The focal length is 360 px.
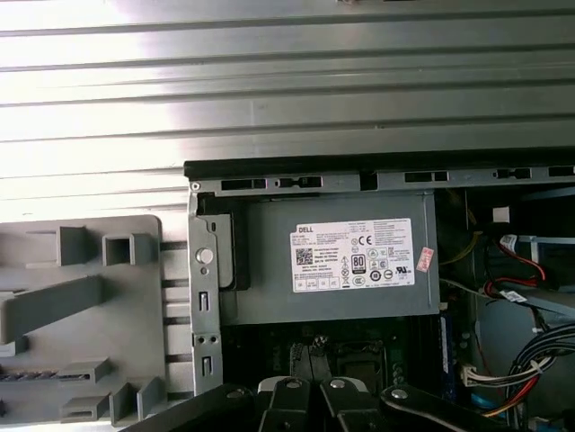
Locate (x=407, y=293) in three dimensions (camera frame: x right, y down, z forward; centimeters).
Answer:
(7.7, 4.6, 22.5)

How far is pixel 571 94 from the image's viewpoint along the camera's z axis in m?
0.388

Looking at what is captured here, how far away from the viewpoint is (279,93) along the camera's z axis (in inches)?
15.16

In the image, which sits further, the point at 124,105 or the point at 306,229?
the point at 124,105

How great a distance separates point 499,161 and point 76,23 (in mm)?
435

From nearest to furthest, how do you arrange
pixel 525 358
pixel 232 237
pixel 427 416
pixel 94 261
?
pixel 427 416, pixel 232 237, pixel 525 358, pixel 94 261

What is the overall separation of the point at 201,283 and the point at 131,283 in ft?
0.653

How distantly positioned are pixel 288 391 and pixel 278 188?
0.132 meters

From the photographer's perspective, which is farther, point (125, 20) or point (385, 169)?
point (125, 20)

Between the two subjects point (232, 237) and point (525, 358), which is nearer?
point (232, 237)

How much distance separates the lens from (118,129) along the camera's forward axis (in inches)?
15.04

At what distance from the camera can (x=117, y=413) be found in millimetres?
332

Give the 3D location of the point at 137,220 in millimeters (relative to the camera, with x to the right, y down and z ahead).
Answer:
(-157, -1, 374)

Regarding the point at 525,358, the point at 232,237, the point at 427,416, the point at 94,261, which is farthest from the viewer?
the point at 94,261

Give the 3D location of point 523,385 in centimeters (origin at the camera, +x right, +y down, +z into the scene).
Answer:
(21.4, 14.8, 31.7)

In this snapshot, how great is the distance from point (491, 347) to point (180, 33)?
47.3 cm

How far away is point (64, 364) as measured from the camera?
0.366 metres

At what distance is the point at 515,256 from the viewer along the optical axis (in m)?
0.309

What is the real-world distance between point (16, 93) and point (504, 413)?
589 mm

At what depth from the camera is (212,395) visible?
0.099m

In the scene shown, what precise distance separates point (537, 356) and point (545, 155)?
7.97 inches

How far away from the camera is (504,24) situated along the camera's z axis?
389 millimetres

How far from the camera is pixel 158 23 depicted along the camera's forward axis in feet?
1.264
